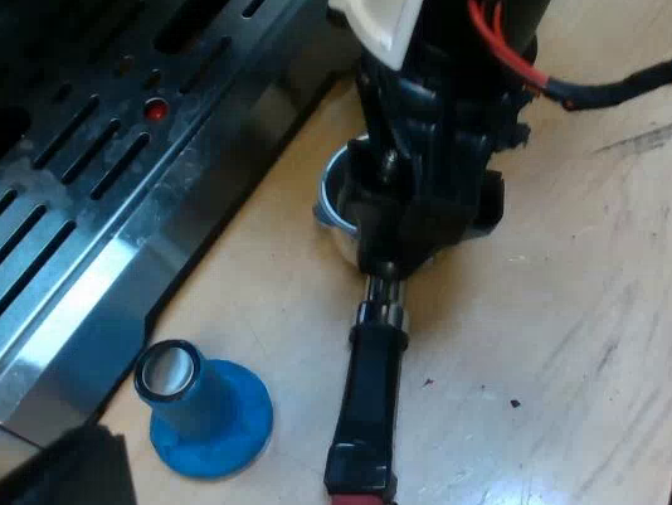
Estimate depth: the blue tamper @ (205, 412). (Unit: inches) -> 11.3 in.
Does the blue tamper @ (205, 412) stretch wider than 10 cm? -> no
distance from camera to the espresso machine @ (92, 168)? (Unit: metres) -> Maybe 0.321 m.
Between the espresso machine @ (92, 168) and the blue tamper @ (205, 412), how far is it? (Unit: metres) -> Close to 0.117 m.
